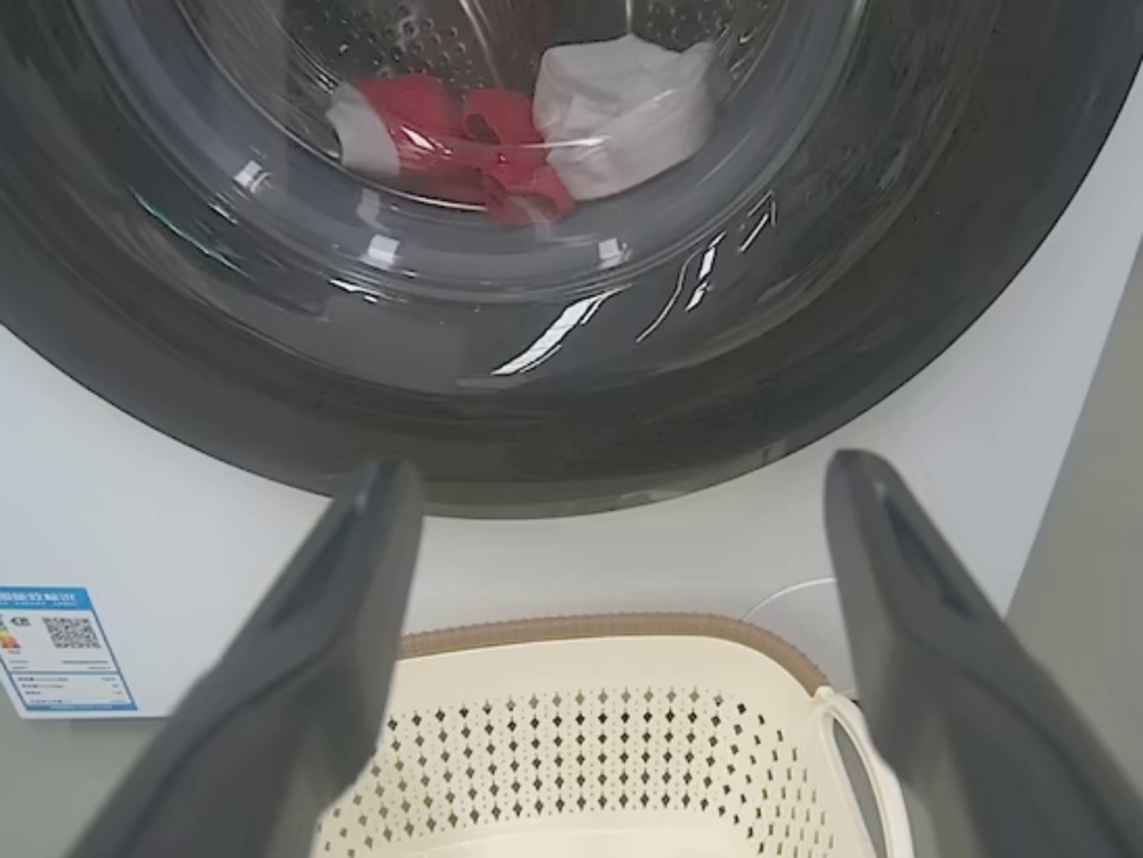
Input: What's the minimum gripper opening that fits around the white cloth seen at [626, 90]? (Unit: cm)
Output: Approximately 8.7 cm.
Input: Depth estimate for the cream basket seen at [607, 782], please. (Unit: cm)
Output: 55.0 cm or so.
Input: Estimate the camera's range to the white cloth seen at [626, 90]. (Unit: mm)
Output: Maybe 486 mm.
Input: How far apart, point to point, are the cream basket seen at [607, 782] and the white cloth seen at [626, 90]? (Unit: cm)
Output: Estimated: 36.5 cm.
